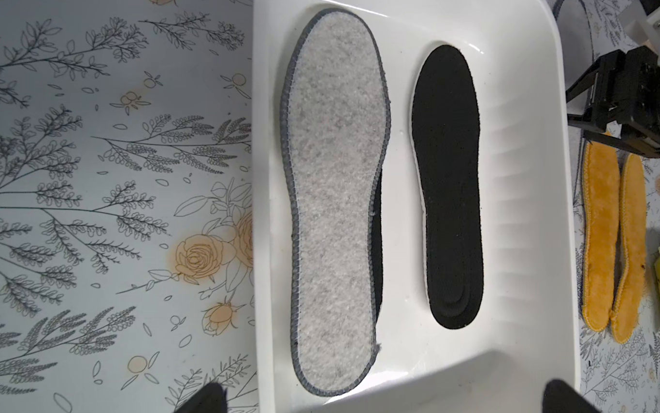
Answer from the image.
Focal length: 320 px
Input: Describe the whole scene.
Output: A white tray sits on a pale surface printed with leafy branches and orange flowers. In the tray are a fuzzy grey insole, with something black partly hidden under it, and a black insole to its right. Outside the tray on the right are two yellow-orange insole-shaped pieces and a black object.
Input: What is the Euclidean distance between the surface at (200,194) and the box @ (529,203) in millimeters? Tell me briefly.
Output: Best guess: 270 millimeters.
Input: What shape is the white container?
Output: It looks rectangular with rounded corners.
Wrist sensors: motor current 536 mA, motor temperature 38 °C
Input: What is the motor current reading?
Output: The motor current is 536 mA.
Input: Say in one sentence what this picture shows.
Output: The picture shows shoe insoles in a white tray on a surface with a floral pattern, with more insoles off to the right.
